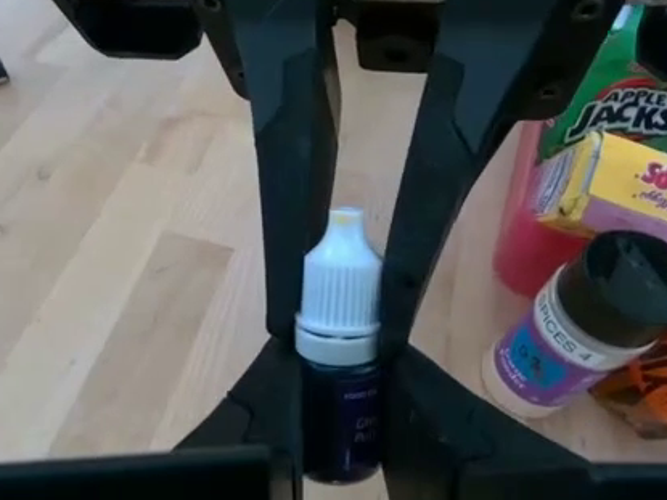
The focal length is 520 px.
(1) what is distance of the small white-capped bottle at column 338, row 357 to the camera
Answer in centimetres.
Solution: 8.6 centimetres
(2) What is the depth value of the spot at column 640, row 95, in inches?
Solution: 11.4 inches
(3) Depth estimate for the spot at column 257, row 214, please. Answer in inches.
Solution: 13.6 inches
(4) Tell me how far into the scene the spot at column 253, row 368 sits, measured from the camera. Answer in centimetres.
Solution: 8.5 centimetres
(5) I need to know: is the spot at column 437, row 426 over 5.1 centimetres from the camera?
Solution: yes
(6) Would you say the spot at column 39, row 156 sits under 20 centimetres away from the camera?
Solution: no
